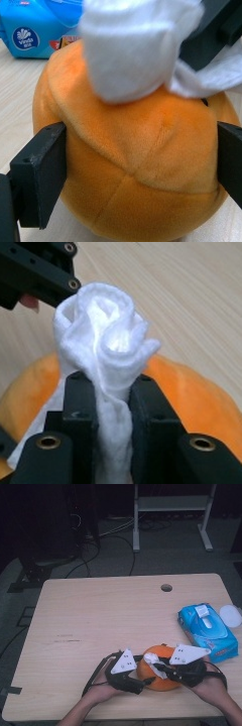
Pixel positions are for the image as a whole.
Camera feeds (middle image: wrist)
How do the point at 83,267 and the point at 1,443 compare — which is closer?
the point at 1,443

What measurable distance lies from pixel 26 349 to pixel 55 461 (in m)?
0.201

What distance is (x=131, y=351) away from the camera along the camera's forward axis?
3.51 inches

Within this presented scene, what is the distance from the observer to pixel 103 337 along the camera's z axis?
9.0 cm

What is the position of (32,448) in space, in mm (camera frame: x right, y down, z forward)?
(-19, 19, 62)

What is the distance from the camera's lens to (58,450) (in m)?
0.062

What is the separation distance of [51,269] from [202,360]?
0.185m

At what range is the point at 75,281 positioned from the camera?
0.154 metres

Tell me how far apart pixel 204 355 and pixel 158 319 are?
5.7 centimetres

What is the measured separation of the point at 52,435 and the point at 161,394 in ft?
0.113

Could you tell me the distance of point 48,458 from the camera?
0.060 metres

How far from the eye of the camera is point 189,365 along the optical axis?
0.282 m

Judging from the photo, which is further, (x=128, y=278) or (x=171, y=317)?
(x=128, y=278)

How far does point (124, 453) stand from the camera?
0.275 ft

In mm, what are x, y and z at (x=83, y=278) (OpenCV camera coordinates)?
(-42, -91, 324)

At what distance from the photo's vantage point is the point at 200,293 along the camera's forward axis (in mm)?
357

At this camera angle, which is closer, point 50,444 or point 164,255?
point 50,444
